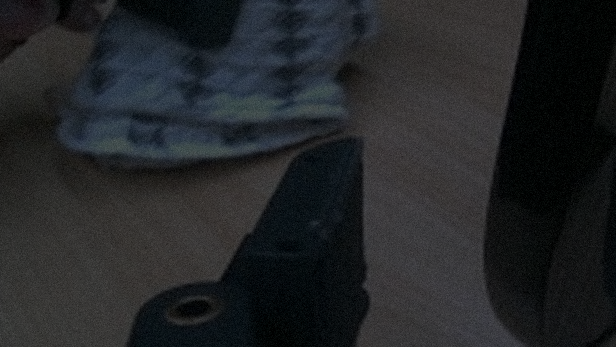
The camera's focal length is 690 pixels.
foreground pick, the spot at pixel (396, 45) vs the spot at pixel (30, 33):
The spot at pixel (30, 33).
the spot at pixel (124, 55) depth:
268 mm.
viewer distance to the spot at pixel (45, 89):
365 mm.
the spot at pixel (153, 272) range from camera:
234 mm.
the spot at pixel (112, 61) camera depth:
269 mm.
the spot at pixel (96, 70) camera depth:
271 mm.
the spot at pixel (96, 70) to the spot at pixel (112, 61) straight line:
7 mm.
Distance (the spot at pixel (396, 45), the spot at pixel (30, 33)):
155 mm.
